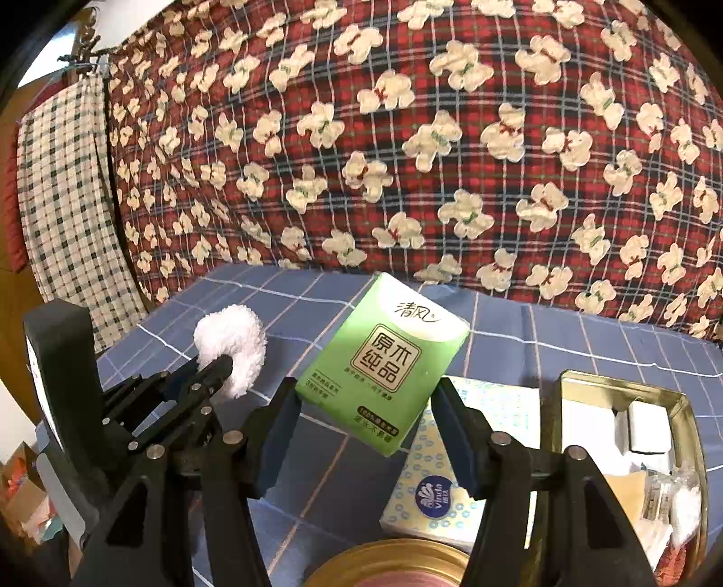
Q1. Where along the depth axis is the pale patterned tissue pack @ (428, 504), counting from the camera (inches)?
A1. Roughly 5.1 in

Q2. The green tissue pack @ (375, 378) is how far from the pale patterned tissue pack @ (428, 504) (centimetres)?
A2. Roughly 9.4 cm

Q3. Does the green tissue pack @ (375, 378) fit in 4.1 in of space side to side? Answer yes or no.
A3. Yes

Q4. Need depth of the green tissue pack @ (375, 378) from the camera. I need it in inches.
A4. Roughly 4.2 in

